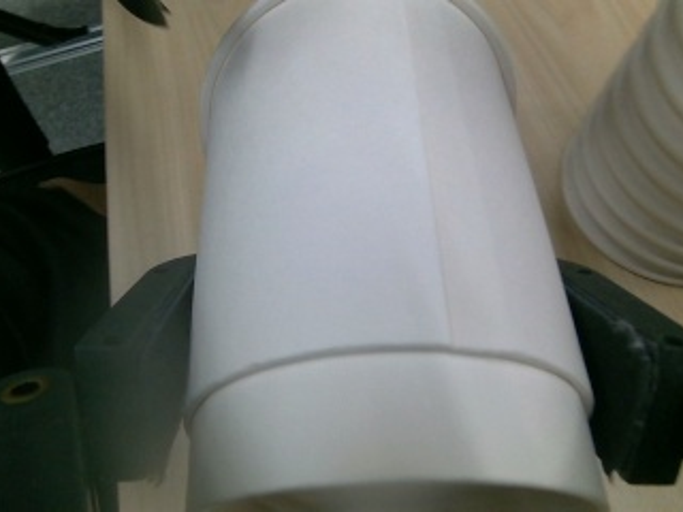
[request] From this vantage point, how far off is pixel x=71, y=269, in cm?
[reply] 26.5 centimetres
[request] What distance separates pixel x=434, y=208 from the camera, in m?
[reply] 0.064 metres
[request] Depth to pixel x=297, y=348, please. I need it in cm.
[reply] 5.6 centimetres
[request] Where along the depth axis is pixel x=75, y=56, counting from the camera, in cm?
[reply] 103.7 centimetres
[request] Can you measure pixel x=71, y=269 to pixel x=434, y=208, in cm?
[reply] 26.4 centimetres
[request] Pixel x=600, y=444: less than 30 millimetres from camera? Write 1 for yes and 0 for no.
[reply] 0
